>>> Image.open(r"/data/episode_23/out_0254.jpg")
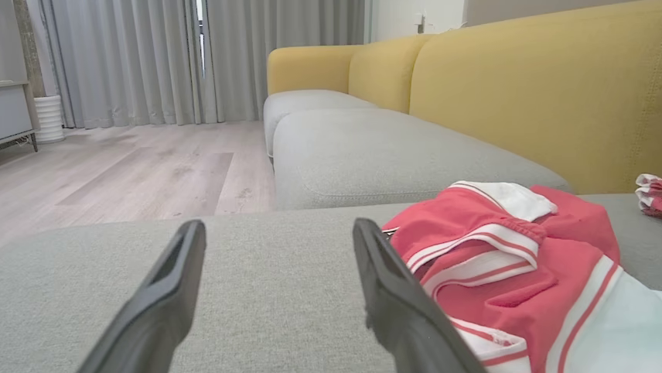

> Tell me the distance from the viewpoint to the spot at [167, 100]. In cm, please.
Roughly 356 cm.
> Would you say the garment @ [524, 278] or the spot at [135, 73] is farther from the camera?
The more distant is the spot at [135, 73].
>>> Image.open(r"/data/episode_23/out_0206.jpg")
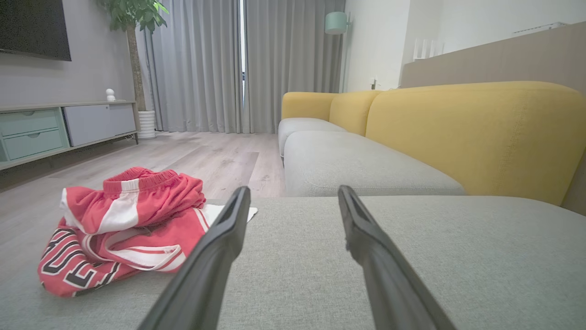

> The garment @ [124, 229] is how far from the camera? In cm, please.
Roughly 26 cm from the viewpoint.
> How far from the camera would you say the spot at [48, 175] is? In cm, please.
Depth: 157 cm.
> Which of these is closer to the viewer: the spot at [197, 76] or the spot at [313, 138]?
That would be the spot at [313, 138].
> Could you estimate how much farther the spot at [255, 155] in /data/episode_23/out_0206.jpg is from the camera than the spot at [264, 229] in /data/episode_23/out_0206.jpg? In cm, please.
by 199 cm
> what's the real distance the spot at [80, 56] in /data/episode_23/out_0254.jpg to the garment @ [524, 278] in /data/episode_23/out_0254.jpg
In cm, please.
It comes to 411 cm.
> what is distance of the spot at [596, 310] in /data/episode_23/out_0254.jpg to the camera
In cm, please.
Its depth is about 28 cm.
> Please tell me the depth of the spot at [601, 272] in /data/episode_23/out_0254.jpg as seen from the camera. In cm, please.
Estimated at 31 cm.
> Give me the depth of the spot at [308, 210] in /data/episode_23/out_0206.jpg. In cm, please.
About 43 cm from the camera.
